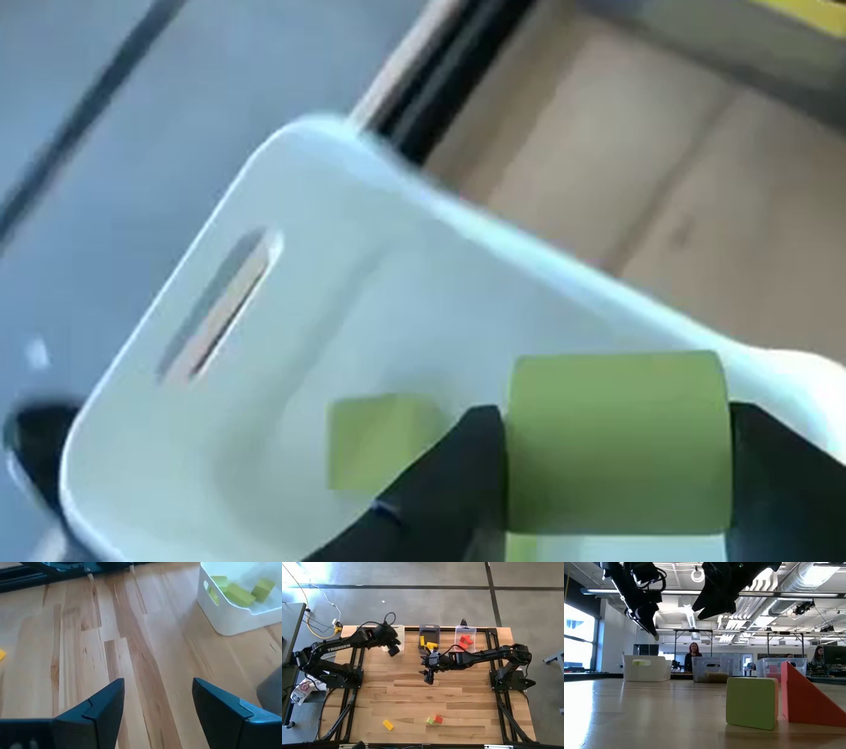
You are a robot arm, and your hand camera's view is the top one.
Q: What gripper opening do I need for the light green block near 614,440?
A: about 27 mm
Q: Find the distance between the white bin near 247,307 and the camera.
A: about 262 mm
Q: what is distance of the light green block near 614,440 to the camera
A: about 95 mm
